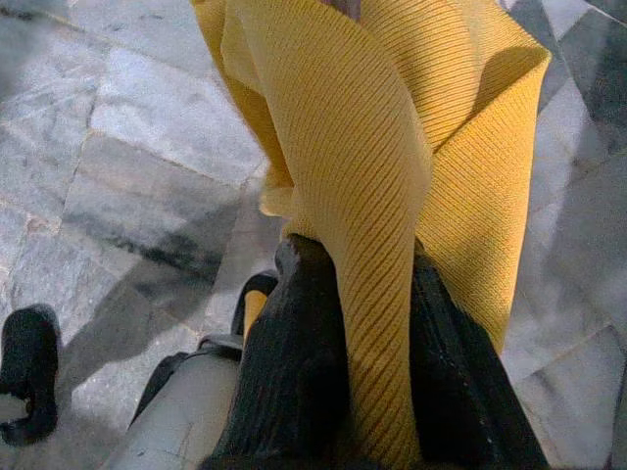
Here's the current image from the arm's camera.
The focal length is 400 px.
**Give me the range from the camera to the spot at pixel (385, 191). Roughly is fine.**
about 6 cm

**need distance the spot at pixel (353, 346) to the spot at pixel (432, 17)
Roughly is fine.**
about 8 cm

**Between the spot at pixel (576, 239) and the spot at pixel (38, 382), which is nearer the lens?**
the spot at pixel (38, 382)

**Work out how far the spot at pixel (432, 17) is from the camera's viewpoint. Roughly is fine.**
about 9 cm

